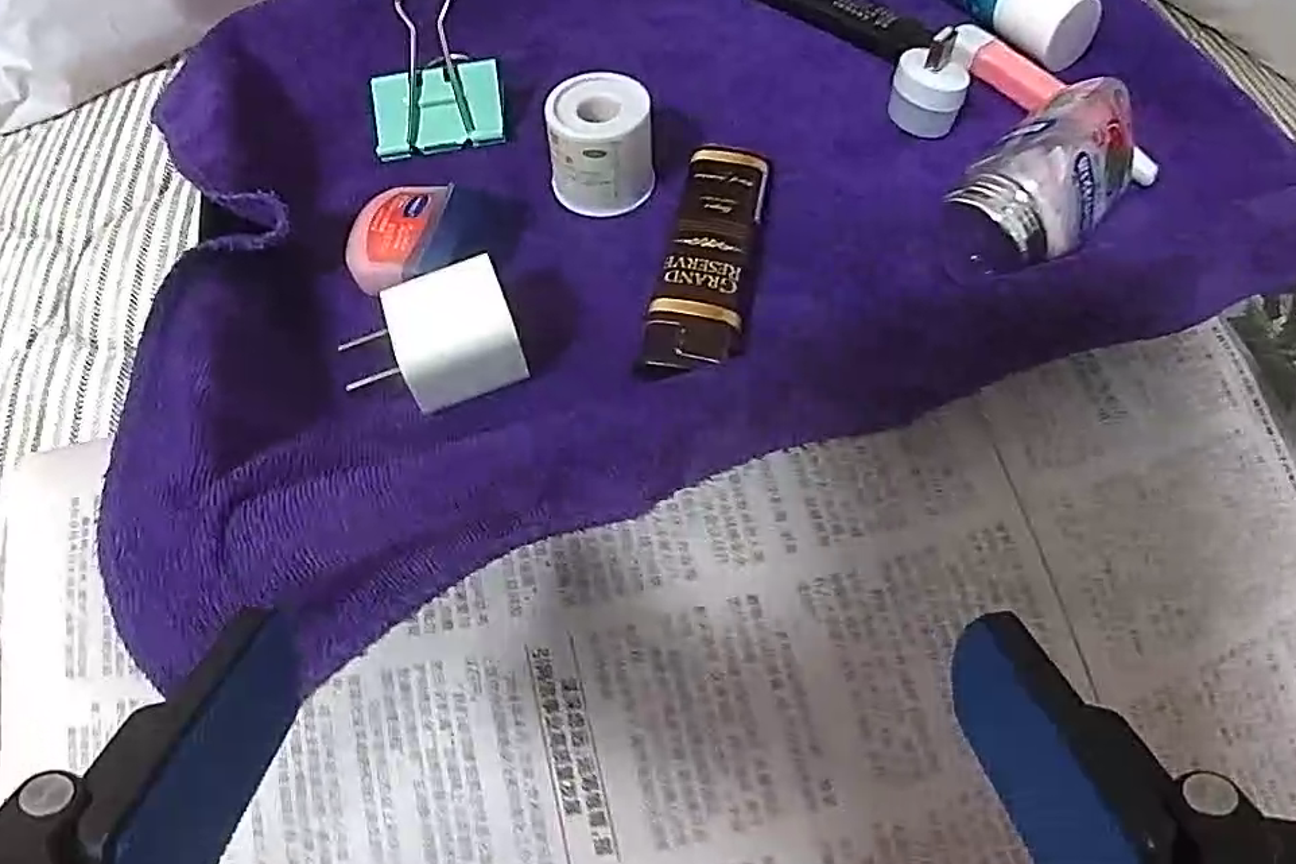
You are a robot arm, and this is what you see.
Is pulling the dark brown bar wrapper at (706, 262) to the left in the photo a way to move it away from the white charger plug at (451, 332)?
No

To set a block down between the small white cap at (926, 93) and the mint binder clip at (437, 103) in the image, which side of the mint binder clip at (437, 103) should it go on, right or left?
Right

